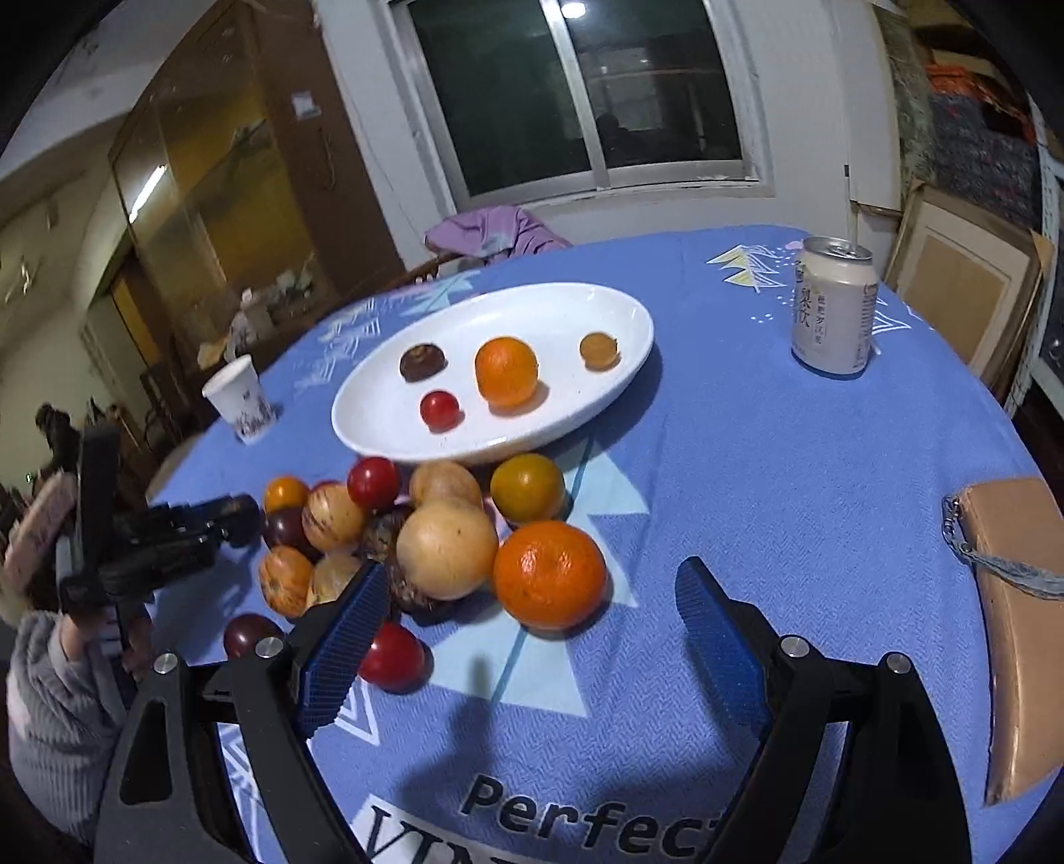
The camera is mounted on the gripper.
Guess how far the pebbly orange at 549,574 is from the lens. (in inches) It's about 5.8 inches away.
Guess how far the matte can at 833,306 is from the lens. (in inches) It's about 7.9 inches away.
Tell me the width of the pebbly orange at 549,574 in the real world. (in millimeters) Probably around 45 millimeters.
